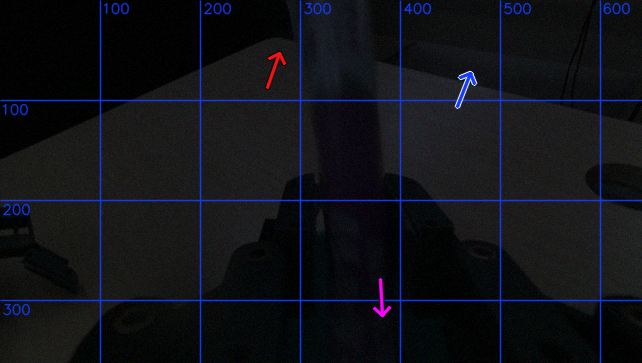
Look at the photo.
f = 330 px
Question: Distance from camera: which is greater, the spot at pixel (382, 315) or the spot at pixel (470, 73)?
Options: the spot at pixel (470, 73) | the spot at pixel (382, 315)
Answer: the spot at pixel (470, 73)

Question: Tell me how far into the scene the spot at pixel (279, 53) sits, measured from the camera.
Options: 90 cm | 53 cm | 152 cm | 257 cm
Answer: 53 cm

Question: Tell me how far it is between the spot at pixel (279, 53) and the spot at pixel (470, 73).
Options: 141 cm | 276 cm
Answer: 141 cm

